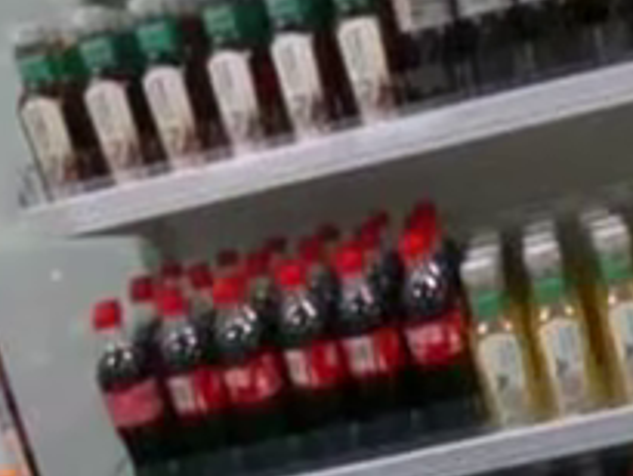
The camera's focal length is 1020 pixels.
How much further from the camera does the point at (x=477, y=168) appear to be than the point at (x=498, y=29)? Use inches. Answer: 11.0 inches
What's the distance to the point at (x=7, y=156) from the camera position? Use inches. Answer: 48.8 inches
I want to know how far the point at (x=254, y=418) is from the camera. Use inches. Answer: 45.9 inches
Depth to the point at (x=560, y=13), please. Use inches. Answer: 42.8 inches
what depth is the point at (x=498, y=78) at
Use inches. Answer: 43.8 inches
